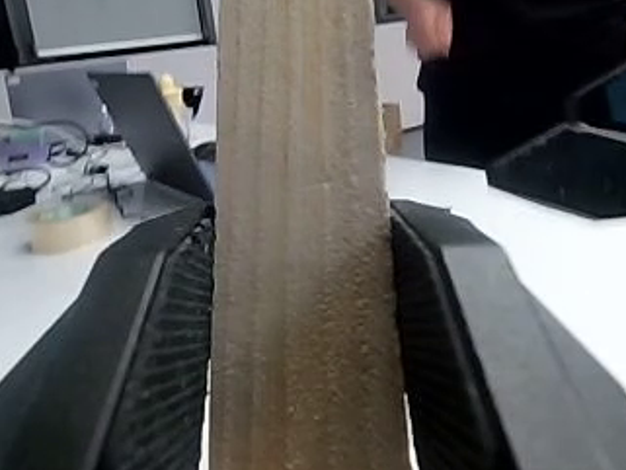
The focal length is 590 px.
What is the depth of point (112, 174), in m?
1.222
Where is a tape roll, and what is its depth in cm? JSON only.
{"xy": [73, 225], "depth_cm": 81.6}
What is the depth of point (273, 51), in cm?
10.4
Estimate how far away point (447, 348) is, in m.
0.064
